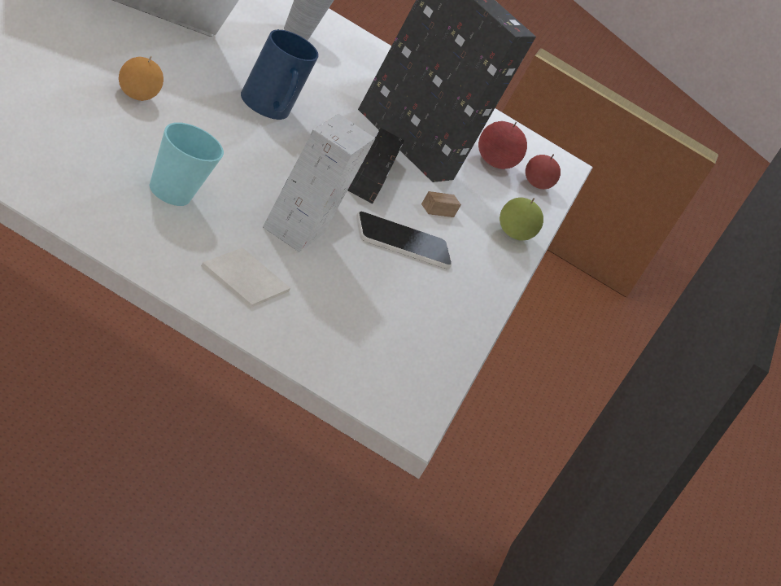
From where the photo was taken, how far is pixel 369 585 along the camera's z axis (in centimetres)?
345.1

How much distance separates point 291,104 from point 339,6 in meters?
2.611

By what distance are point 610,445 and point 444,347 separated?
0.582 metres

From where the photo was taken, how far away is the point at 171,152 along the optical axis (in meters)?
2.552

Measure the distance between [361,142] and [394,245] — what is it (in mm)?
224

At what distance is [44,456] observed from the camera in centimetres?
332.2

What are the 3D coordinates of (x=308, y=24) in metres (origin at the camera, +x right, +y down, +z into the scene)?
(-0.141, -0.463, 3.199)

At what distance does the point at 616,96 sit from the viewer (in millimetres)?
4675

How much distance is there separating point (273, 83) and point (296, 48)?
0.089 metres

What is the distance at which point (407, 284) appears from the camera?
2.724m

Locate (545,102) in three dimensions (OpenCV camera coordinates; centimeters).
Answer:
(39.3, -48.2, 469.7)

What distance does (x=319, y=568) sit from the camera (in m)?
3.424

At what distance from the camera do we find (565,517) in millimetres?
3131

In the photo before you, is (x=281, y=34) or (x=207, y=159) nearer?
(x=207, y=159)

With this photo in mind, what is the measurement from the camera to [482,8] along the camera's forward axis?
291.4cm

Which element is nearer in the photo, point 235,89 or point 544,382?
point 235,89

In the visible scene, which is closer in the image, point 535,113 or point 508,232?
point 508,232

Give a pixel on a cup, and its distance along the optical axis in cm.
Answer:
(184, 163), 255.2 cm
